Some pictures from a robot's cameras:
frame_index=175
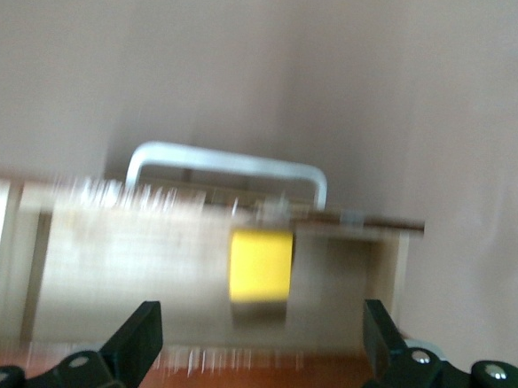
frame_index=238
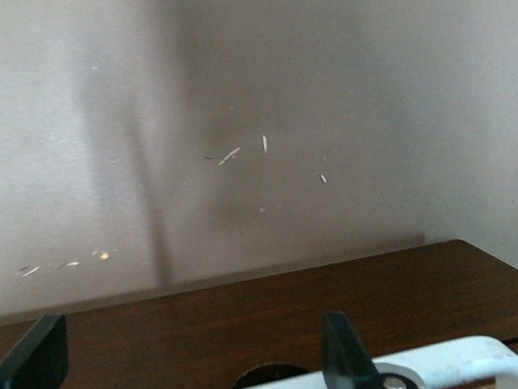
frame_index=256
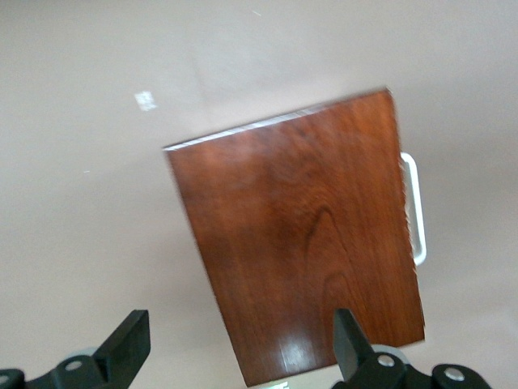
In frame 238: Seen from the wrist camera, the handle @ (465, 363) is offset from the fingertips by 100 millimeters to the right.
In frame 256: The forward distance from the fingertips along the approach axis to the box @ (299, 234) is 214 millimeters.
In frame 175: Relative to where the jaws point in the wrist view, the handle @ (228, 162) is 60 millimeters up.
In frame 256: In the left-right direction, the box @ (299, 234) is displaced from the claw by 56 millimeters to the right.
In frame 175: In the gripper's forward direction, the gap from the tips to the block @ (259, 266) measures 133 millimeters.
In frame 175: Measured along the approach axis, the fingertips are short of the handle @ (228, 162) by 279 millimeters.
